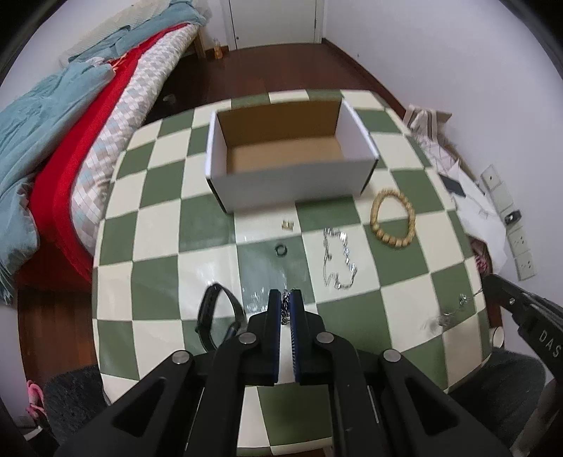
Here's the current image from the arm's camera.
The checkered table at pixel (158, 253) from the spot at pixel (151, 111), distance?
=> Best guess: 1.435 meters.
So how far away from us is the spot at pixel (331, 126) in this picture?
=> The spot at pixel (331, 126) sits about 0.293 meters away.
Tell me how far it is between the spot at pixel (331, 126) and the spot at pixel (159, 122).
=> Straight line: 0.350 meters.
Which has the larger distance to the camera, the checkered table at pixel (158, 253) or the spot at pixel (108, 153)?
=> The spot at pixel (108, 153) is the farther one.
